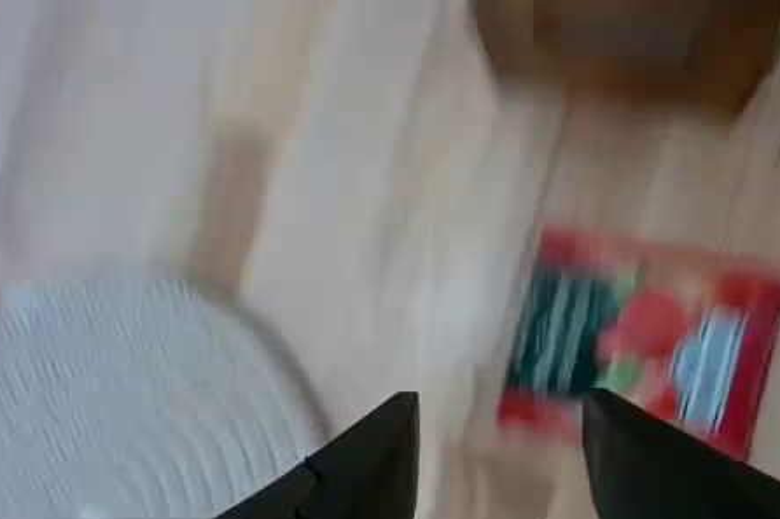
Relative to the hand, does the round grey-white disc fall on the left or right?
left
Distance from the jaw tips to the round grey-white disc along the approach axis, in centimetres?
9.1 centimeters
